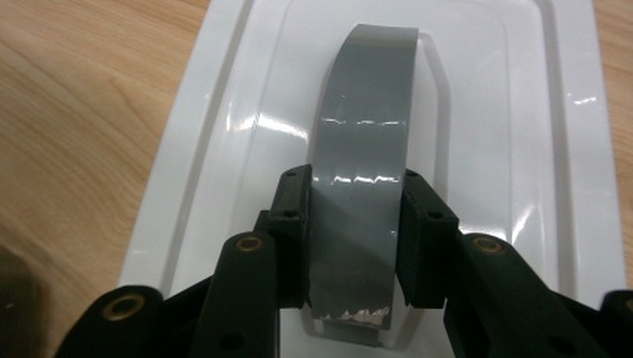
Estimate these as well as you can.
Q: Range to pixel (547, 242)?
(A) 7.2 centimeters
(B) 4.3 centimeters
(C) 20.8 centimeters
(D) 12.3 centimeters
A: (D)
Q: Depth to pixel (73, 67), please.
(A) 56.1 centimeters
(B) 15.5 centimeters
(C) 29.5 centimeters
A: (B)
Q: In this image, which is closer: pixel (330, 169) or pixel (254, 152)?
(A) pixel (254, 152)
(B) pixel (330, 169)
A: (B)
Q: Pixel (609, 117) vs pixel (403, 139): is the first one nearer the camera?
(A) No
(B) Yes
A: (A)
Q: Find the depth of pixel (527, 161).
(A) 3.6 centimeters
(B) 6.9 centimeters
(C) 13.2 centimeters
(D) 1.9 centimeters
A: (C)
